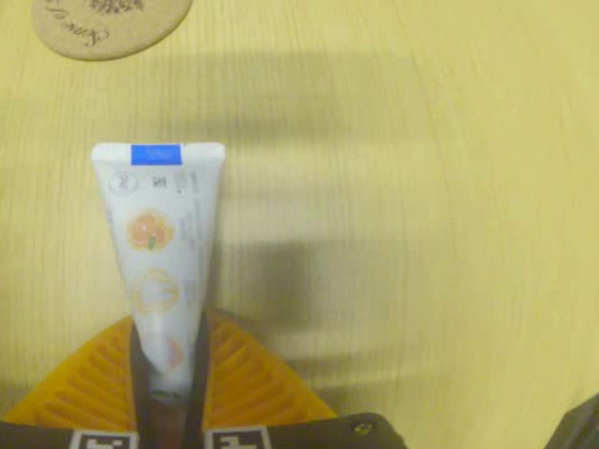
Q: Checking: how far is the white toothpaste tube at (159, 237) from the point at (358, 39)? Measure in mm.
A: 146 mm.
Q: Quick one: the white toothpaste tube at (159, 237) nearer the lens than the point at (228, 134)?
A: Yes.
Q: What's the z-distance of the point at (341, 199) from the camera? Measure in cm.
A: 17.3 cm.
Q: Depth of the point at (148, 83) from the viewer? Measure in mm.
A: 164 mm.
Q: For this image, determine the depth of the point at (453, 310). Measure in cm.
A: 17.8 cm.
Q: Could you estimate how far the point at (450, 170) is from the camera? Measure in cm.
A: 18.4 cm.
